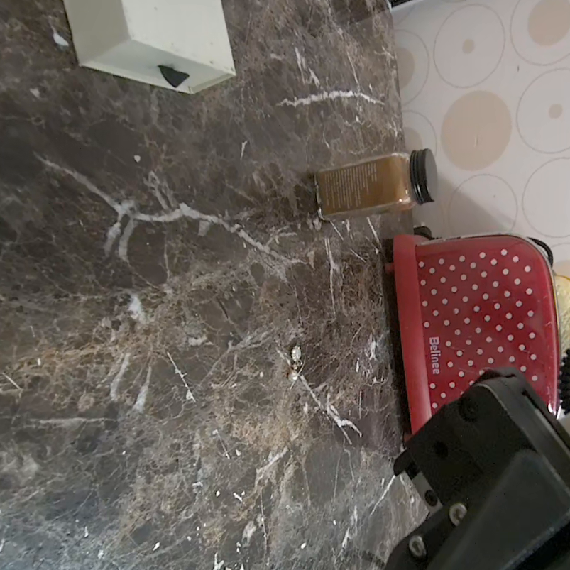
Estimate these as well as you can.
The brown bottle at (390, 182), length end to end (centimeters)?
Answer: Roughly 10.8 cm at its longest.
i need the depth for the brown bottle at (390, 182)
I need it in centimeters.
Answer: I'd say 41.0 cm.
